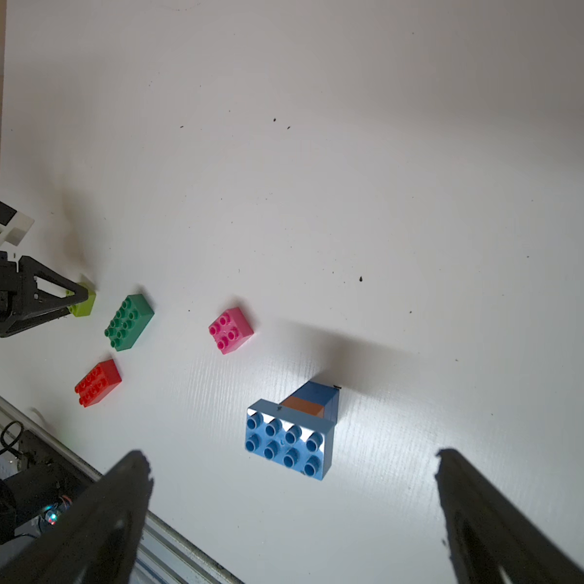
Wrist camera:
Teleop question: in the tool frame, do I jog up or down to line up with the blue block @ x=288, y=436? Down
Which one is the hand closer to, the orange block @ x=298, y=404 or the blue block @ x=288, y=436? The blue block
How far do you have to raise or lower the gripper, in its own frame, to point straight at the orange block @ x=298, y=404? Down: 4.0 inches
